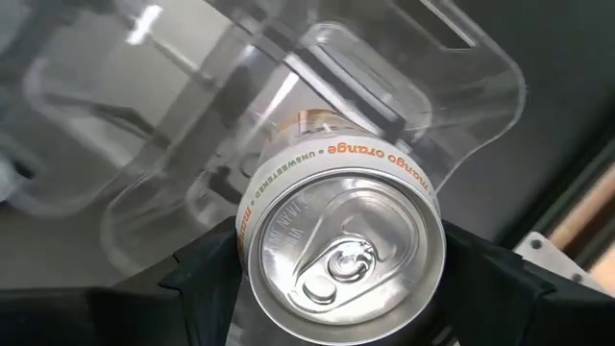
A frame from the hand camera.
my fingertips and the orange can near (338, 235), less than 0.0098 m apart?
No.

